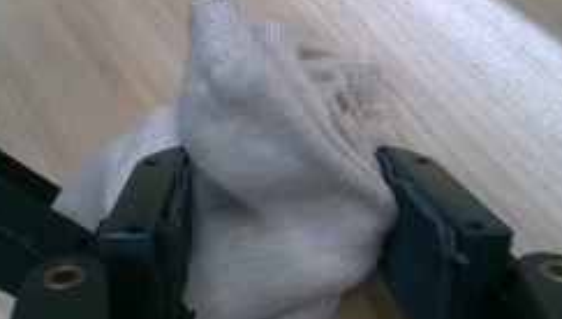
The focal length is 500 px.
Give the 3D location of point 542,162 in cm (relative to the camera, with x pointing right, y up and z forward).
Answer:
(5.3, -0.1, 10.8)

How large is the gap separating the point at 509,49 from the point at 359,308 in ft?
0.217

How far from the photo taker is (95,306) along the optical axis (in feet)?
0.186

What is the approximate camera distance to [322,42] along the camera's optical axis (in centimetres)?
12.7

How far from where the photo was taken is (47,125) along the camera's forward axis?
0.147 m

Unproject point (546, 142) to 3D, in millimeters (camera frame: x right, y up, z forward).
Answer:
(55, 4, 109)

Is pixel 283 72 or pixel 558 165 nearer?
pixel 283 72

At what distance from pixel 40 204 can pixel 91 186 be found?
11 millimetres

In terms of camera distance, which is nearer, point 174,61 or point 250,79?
point 250,79

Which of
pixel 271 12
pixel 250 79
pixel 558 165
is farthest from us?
pixel 271 12

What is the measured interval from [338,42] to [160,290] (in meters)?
0.083

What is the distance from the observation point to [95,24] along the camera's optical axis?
152mm

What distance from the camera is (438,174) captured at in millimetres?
85

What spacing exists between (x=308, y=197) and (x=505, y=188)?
5.0 cm

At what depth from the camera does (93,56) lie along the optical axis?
0.149 m

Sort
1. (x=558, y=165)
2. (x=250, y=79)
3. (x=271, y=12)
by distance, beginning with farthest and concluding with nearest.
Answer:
(x=271, y=12) → (x=558, y=165) → (x=250, y=79)

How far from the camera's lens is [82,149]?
14.1cm

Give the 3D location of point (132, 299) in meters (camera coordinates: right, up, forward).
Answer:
(-0.019, -0.018, 0.064)

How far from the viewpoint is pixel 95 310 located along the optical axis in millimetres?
56

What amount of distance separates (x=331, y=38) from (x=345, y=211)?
2.38 inches

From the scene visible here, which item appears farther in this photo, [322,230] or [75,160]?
[75,160]

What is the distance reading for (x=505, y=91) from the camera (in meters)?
0.114
